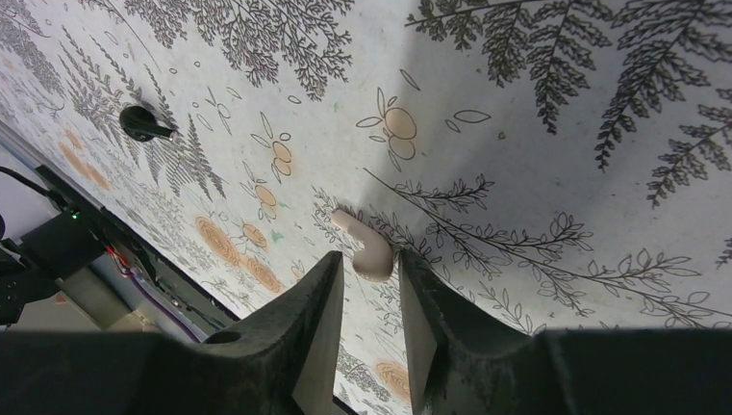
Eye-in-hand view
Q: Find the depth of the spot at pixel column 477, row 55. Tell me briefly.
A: The distance between the lens and the spot at pixel column 477, row 55 is 8.9 centimetres.
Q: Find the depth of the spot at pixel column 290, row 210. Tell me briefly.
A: The distance between the lens and the spot at pixel column 290, row 210 is 18.3 centimetres.
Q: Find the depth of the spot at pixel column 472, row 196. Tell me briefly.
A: The distance between the lens and the spot at pixel column 472, row 196 is 11.4 centimetres.
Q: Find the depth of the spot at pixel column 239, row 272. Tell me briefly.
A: The distance between the lens and the spot at pixel column 239, row 272 is 28.0 centimetres.
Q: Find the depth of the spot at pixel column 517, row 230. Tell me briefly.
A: The distance between the lens and the spot at pixel column 517, row 230 is 11.1 centimetres.
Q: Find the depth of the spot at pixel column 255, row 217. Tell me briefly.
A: The distance between the lens and the spot at pixel column 255, row 217 is 21.1 centimetres.
